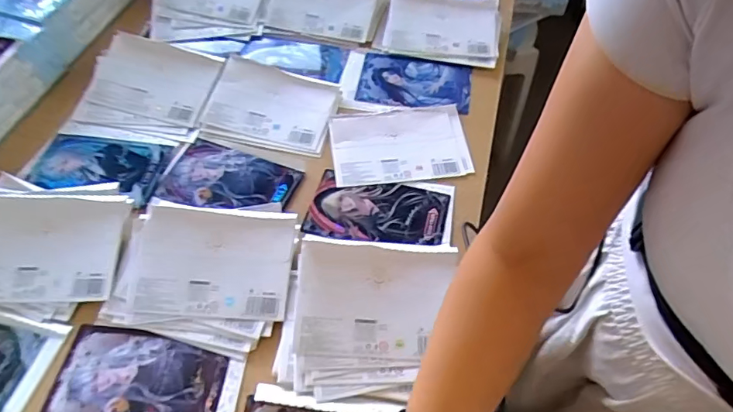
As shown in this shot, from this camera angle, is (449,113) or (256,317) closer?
(256,317)

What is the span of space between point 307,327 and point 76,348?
252 mm

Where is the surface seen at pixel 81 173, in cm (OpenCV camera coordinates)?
(-38.3, -4.3, 65.9)

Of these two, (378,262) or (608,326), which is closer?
(608,326)

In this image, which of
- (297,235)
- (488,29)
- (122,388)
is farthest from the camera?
(488,29)

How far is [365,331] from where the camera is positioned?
1.709 ft

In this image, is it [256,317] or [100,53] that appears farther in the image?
[100,53]

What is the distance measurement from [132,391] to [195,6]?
2.064 feet

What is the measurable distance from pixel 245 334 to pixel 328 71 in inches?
17.77

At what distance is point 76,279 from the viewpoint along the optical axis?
0.556 m

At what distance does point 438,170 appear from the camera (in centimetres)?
66.3

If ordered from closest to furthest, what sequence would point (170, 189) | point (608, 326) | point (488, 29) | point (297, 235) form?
point (608, 326) < point (297, 235) < point (170, 189) < point (488, 29)

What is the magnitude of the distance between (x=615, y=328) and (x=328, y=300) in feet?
0.914

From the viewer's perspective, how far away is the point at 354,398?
1.629 feet

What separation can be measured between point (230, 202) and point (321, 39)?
1.145ft

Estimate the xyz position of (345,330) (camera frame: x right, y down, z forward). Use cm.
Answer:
(-2.2, 13.2, 52.1)

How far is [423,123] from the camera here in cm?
70.7

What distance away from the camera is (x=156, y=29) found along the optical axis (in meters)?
0.846

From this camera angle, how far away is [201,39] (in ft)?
2.655

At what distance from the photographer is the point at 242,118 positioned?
69.9cm

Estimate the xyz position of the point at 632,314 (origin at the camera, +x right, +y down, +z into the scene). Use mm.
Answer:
(225, 92, 415)

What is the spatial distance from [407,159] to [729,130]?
47.8 centimetres

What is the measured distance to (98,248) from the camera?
0.562m
